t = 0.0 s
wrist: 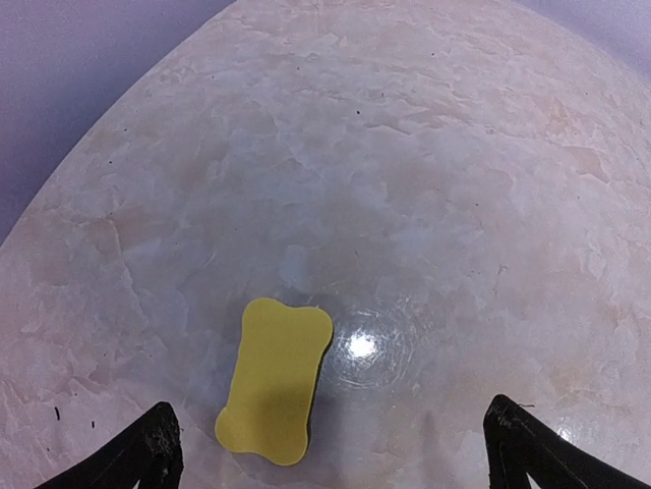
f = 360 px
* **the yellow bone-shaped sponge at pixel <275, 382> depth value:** 5.5 inches
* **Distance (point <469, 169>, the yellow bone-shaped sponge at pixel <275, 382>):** 6.3 inches
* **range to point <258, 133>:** 8.4 inches
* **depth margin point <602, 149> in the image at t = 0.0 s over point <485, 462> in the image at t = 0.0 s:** 2.8 inches
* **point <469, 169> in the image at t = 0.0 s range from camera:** 7.9 inches
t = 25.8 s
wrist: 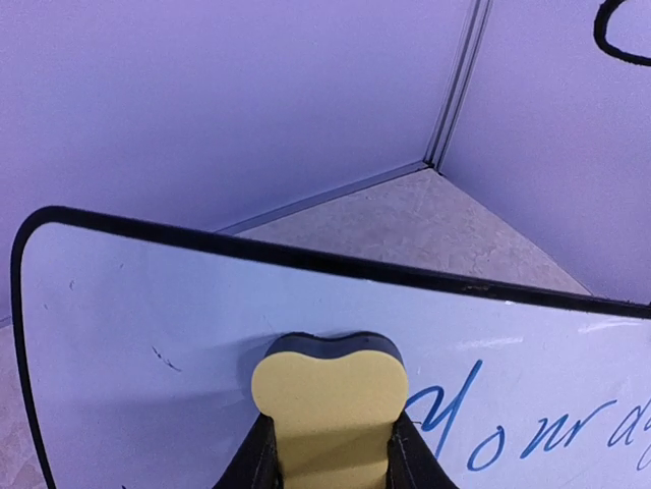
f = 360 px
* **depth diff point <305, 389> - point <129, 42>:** -7.3 inches
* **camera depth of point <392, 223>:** 21.9 inches
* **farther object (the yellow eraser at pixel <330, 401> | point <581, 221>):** point <581, 221>
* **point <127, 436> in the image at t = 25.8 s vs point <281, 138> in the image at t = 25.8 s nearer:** point <127, 436> in the image at t = 25.8 s
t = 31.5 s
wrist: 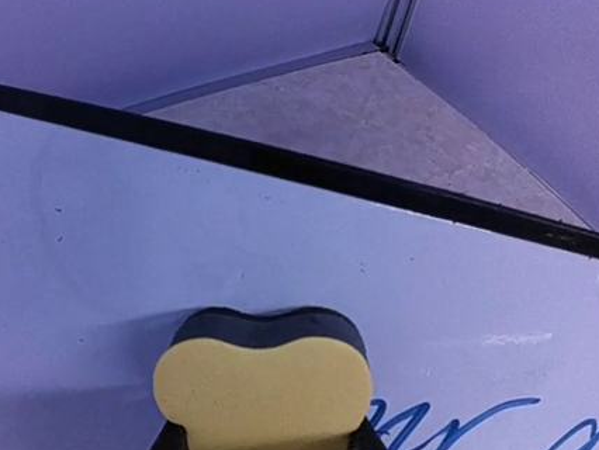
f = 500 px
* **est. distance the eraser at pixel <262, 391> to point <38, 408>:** 2.6 inches
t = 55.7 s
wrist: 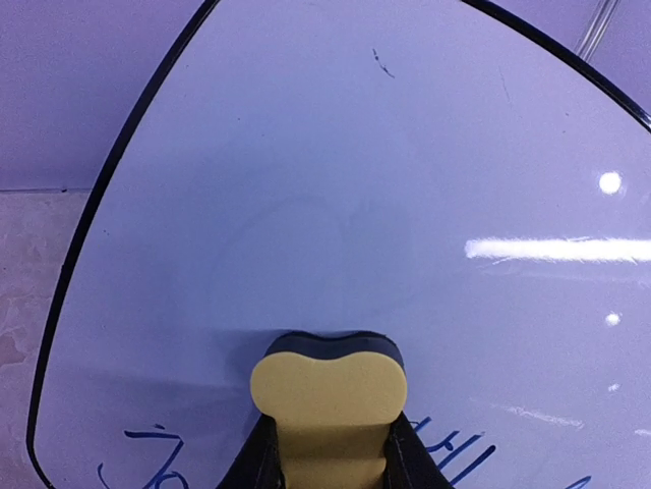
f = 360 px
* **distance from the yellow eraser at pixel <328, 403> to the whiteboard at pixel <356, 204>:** 2.1 inches
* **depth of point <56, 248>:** 10.5 inches
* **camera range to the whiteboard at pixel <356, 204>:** 4.0 inches
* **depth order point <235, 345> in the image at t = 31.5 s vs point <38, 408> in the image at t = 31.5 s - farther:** point <38, 408> in the image at t = 31.5 s
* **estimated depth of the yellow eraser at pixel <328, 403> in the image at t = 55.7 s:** 3.2 inches
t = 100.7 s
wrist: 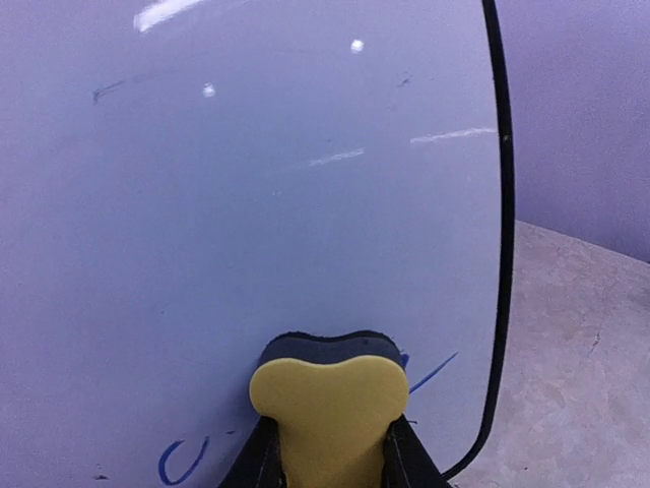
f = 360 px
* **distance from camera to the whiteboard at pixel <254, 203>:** 3.4 inches
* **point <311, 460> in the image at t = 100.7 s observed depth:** 3.3 inches
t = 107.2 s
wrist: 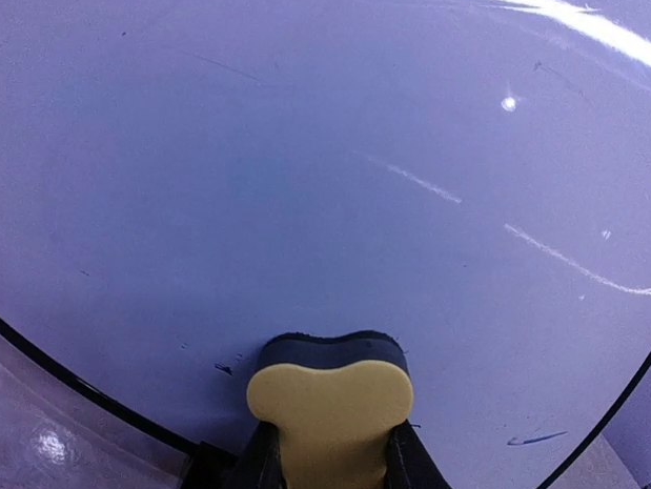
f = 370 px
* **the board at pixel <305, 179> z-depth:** 3.5 inches
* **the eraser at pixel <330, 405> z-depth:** 3.2 inches
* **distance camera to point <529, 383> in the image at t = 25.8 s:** 4.3 inches
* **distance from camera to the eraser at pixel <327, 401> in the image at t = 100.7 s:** 3.3 inches
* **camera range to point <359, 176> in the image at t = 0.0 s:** 7.9 inches
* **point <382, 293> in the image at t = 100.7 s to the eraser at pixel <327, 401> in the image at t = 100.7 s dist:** 1.3 inches
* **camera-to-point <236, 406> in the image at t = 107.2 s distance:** 4.2 inches
